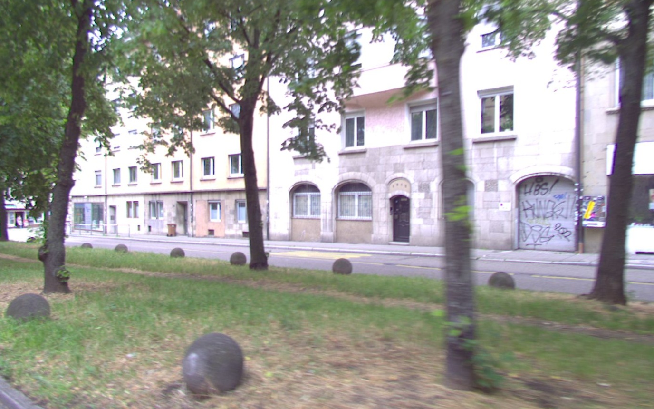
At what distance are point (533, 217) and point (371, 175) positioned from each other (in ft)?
24.0

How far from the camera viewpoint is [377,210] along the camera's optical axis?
71.4 feet

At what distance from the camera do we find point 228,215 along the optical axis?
29.4m

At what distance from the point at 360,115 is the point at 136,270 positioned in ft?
44.2

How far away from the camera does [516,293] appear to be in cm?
755

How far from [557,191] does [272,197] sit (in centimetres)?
1485

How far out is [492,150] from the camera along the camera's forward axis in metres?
18.2

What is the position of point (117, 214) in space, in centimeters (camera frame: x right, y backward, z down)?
(-1791, -4032, 84)

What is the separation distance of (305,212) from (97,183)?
28.0m

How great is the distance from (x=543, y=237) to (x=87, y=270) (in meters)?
14.9

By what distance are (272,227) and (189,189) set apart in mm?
8973

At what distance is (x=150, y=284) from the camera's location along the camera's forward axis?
374 inches

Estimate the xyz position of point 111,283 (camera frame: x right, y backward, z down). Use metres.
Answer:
(-4.38, -9.59, 1.57)

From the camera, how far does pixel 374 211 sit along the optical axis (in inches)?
860

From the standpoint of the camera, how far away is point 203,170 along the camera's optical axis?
104 ft

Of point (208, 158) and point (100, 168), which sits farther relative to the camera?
point (100, 168)

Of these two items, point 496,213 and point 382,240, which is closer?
point 496,213

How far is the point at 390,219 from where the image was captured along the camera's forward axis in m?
21.6

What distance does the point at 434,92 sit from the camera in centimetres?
309

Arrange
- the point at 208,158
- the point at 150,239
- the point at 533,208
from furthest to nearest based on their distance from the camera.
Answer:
1. the point at 150,239
2. the point at 208,158
3. the point at 533,208

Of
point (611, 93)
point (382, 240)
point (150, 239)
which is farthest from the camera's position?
point (150, 239)

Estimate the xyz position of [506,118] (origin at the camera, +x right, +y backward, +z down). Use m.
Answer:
(6.86, -18.25, -3.21)

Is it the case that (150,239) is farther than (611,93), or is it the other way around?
(150,239)
